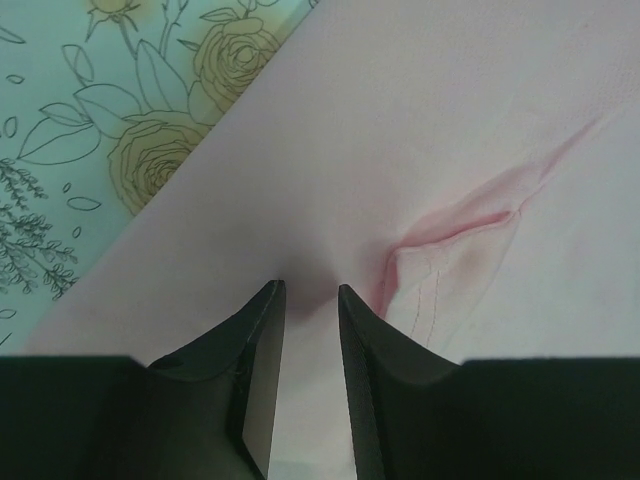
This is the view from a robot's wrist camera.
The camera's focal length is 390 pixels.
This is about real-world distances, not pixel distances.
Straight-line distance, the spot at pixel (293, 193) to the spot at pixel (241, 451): 8.8 centimeters.
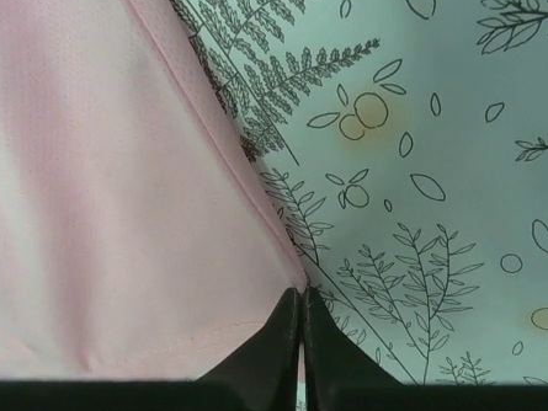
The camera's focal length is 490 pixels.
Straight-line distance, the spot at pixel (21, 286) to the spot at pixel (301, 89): 13.6 centimeters.
